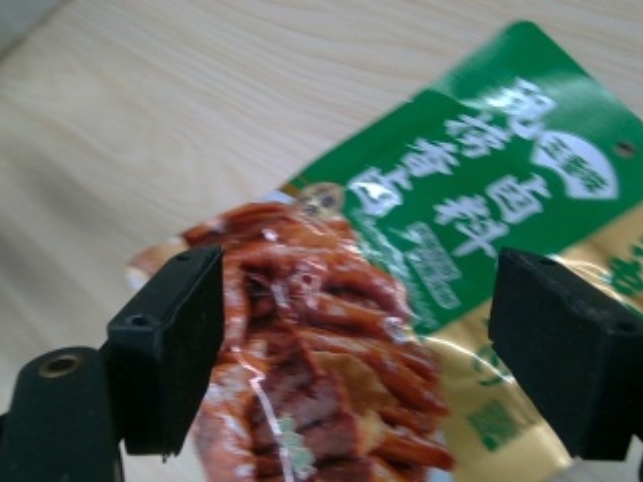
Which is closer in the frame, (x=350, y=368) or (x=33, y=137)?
(x=350, y=368)

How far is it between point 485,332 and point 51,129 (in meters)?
0.269

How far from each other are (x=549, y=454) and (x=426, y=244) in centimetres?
8.6

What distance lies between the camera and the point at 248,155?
9.01 inches

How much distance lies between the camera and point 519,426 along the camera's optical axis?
15.2cm

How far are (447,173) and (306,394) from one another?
4.34 inches

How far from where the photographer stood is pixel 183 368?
0.245ft

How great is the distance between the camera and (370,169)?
200 mm

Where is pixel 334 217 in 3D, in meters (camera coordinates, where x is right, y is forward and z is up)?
(0.006, 0.193, 0.010)

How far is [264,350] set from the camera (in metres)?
0.173

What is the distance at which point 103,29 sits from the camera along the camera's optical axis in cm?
29.7

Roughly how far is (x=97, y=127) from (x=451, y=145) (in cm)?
20.3

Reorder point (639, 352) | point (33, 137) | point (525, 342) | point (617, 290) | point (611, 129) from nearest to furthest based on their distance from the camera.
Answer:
point (639, 352), point (525, 342), point (617, 290), point (611, 129), point (33, 137)

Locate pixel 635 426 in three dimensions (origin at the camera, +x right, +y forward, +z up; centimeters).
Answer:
(5.0, 6.9, -2.9)

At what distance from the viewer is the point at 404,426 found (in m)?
0.156

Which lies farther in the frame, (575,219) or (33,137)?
(33,137)

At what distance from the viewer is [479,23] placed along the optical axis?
239 millimetres

